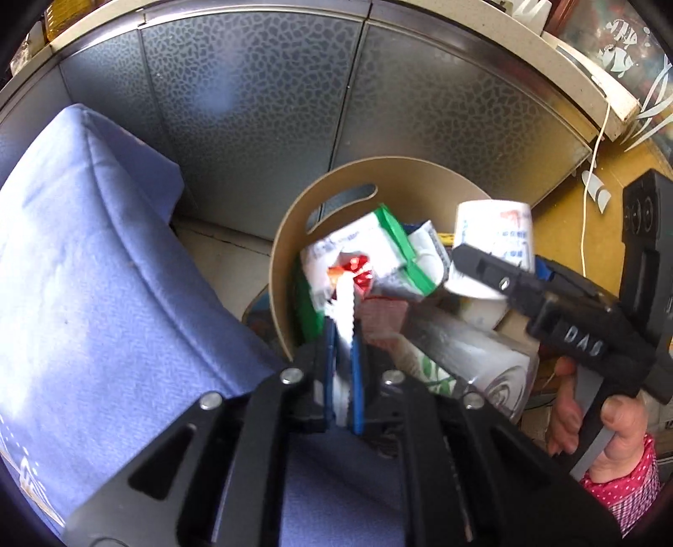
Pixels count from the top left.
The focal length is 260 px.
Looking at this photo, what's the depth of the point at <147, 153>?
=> Approx. 26 cm
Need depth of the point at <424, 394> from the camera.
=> Approx. 7 cm
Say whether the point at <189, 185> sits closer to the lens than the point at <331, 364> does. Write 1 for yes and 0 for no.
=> 0
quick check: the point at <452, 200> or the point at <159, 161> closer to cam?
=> The point at <452, 200>
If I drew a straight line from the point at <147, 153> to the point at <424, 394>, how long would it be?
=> Approx. 40 cm
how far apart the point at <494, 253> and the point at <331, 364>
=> Approx. 12 cm
